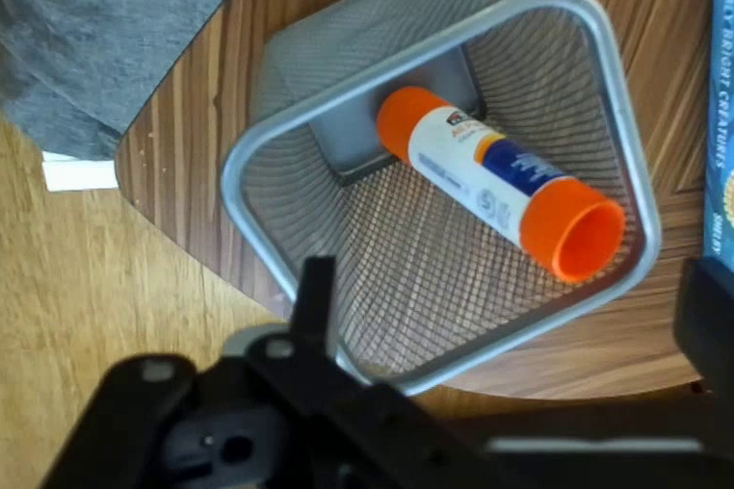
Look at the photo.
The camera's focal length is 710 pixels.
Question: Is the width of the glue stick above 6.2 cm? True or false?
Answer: false

